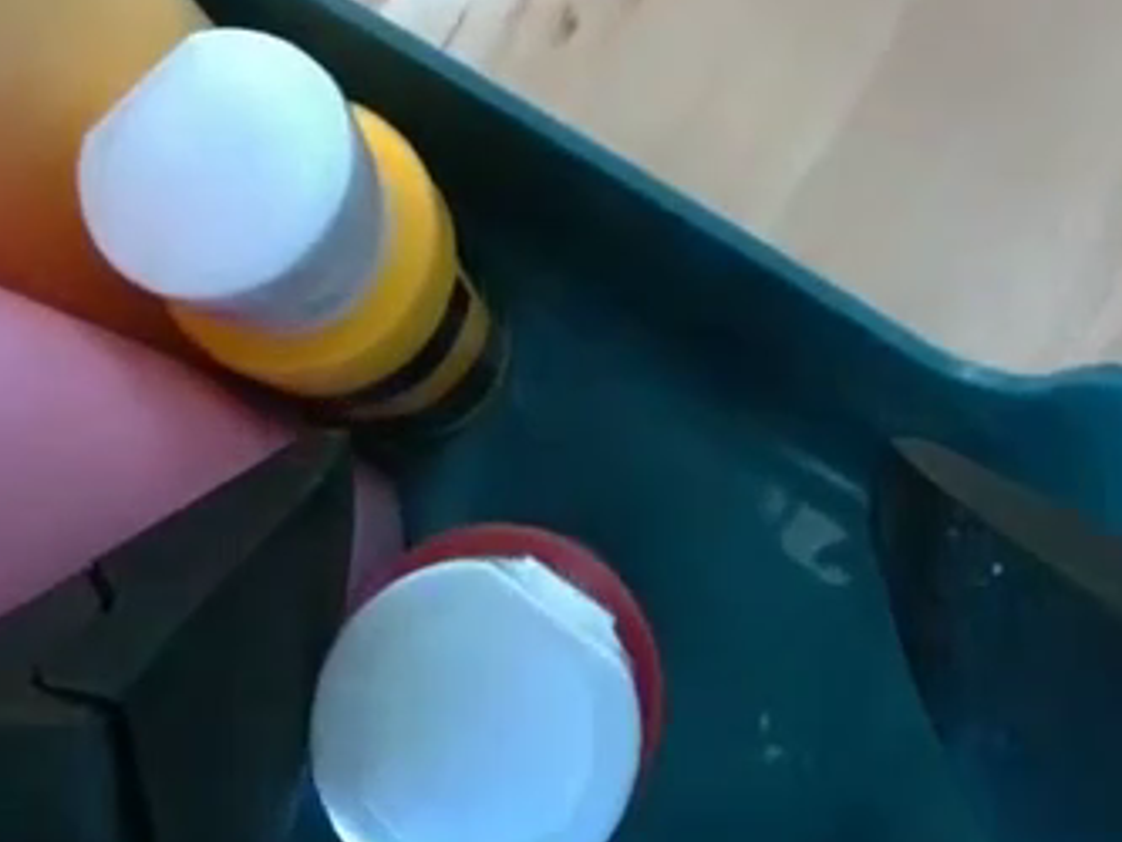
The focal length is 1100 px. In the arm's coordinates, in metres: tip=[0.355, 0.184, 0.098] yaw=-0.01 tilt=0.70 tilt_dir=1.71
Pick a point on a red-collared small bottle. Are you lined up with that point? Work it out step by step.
Red-collared small bottle: at (483, 719)
Going straight down, the gripper lands at: (641, 584)
Gap right in the image ≈ -0.011 m
Gap up in the image ≈ -0.020 m
Image right, in the arm's axes = (cos(yaw), sin(yaw)) = (cos(-0.01), sin(-0.01)) = (1.000, -0.010)
Image up, in the arm's axes = (-sin(yaw), cos(yaw)) = (0.010, 1.000)
Move = gap right × image right + gap up × image up = -0.011 × (1.000, -0.010) + (-0.020) × (0.010, 1.000) = (-0.011, -0.020) m
Target = tip + move = (0.355, 0.184) + (-0.011, -0.020) = (0.344, 0.164) m
Distance to move = √((-0.011)² + (-0.020)²) = 0.023 m
Lined up (within 0.02 m)? 0.023 ≥ 0.02, so no
